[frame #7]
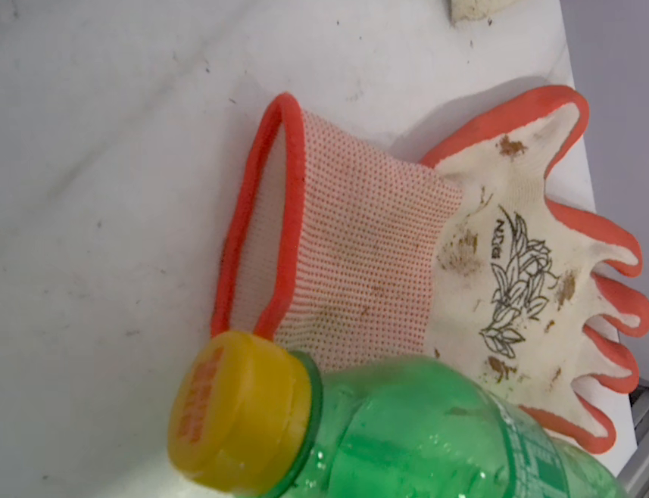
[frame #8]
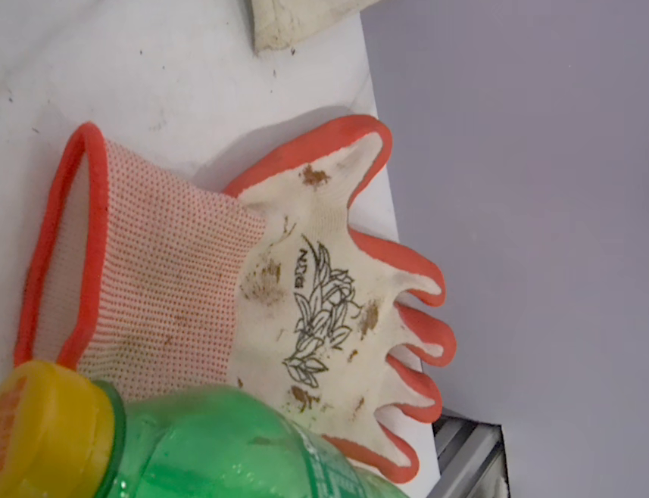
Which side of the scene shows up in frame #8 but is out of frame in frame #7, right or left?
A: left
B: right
B
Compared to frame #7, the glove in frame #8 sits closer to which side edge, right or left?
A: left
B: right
A
